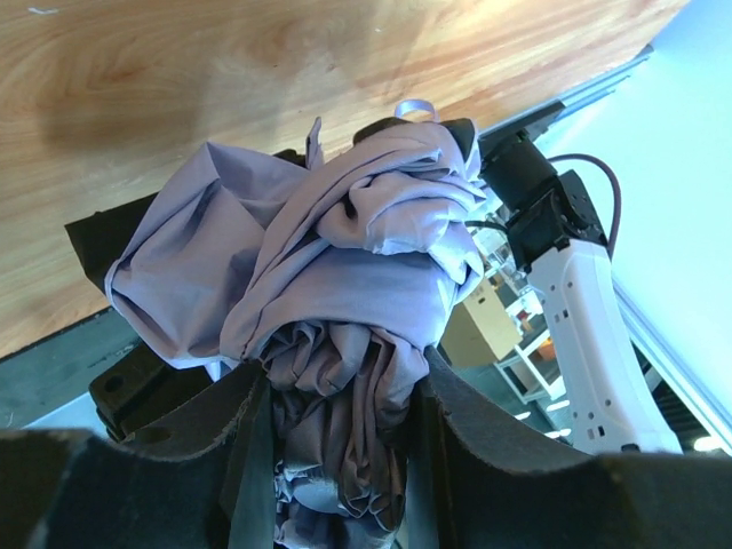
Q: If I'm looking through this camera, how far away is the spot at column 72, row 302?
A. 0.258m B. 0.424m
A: A
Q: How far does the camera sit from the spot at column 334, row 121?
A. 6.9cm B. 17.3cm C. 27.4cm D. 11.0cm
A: C
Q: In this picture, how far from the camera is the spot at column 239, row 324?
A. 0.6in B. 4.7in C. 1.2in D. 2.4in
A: B
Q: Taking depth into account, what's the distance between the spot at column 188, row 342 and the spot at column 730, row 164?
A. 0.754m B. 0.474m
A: A
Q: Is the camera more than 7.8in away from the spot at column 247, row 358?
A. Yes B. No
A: B
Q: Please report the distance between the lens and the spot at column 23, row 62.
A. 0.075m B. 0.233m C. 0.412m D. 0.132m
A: D
